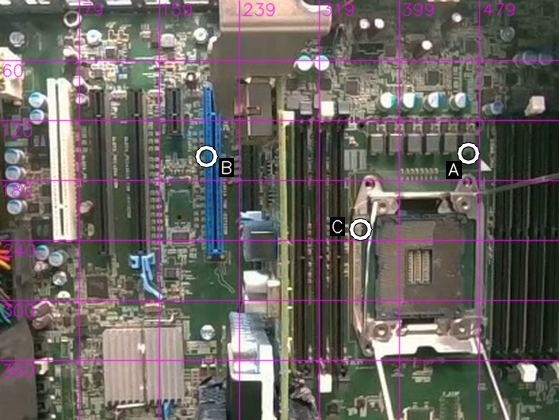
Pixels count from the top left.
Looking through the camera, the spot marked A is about 0.31 m away.
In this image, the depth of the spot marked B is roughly 0.29 m.
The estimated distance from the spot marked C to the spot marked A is 0.07 m.
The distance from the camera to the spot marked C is 0.31 m.
